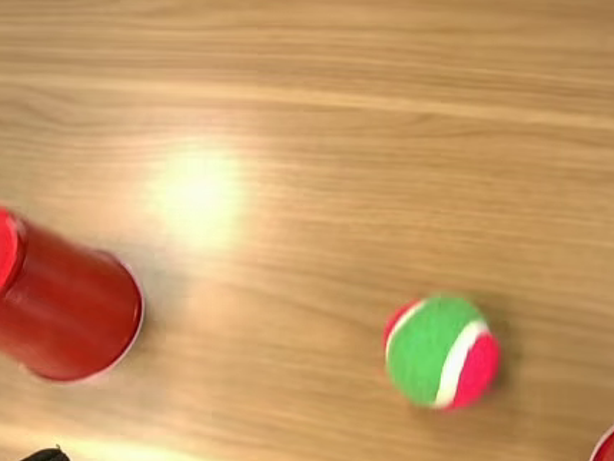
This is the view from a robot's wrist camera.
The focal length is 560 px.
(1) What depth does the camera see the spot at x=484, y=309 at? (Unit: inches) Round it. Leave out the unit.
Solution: 14
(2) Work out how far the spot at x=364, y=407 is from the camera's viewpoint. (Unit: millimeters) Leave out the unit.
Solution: 343
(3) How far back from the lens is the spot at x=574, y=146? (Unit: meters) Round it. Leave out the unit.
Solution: 0.39
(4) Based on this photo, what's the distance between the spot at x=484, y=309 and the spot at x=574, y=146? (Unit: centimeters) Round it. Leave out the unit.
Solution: 14
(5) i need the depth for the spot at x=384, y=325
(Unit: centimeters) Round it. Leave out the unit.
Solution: 36
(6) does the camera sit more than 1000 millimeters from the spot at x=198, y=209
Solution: No.
